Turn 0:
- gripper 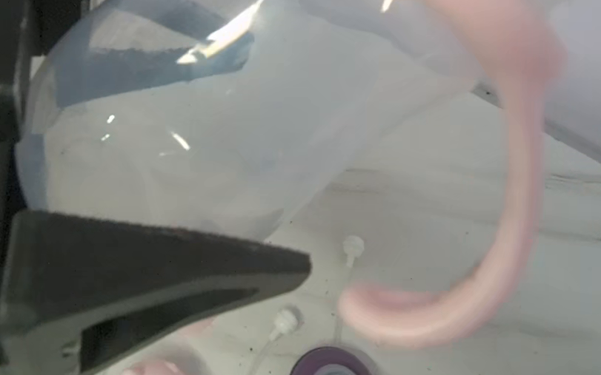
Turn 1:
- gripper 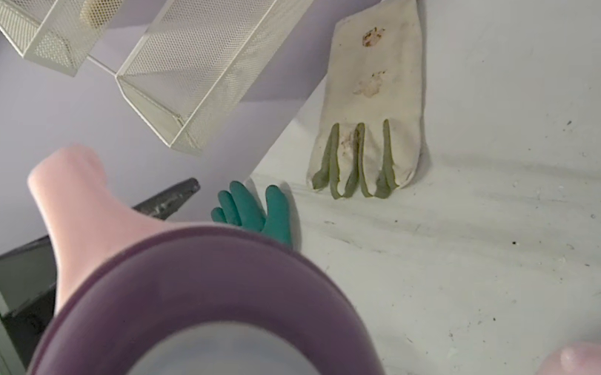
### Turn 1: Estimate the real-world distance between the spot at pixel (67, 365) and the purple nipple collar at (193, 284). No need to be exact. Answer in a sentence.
I get 2 centimeters.

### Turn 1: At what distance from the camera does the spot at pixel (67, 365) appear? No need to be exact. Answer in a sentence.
It's about 7 centimeters away.

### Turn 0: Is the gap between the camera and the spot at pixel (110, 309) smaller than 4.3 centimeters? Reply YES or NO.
NO.

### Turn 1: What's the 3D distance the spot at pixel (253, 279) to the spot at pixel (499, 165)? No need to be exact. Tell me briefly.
~44 centimeters

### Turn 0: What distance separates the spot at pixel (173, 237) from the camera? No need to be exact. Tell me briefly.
Looks like 11 centimeters.

